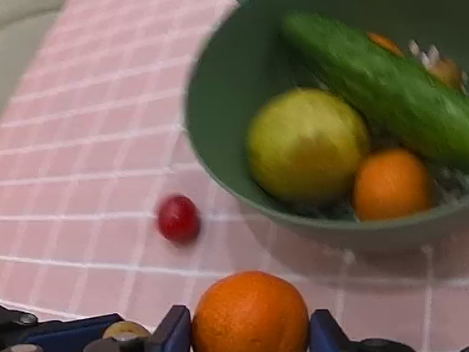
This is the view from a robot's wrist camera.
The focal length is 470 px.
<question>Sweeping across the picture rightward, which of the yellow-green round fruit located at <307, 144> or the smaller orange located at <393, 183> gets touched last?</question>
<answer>The smaller orange</answer>
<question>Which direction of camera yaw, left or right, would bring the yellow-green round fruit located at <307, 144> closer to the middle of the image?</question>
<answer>Right</answer>
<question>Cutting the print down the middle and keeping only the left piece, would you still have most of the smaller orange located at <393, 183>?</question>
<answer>No</answer>
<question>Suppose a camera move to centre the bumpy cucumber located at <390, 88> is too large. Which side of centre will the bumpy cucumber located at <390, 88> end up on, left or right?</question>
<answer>Left</answer>
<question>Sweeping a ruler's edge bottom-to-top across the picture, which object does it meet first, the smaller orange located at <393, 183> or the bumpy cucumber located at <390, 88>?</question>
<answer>The smaller orange</answer>
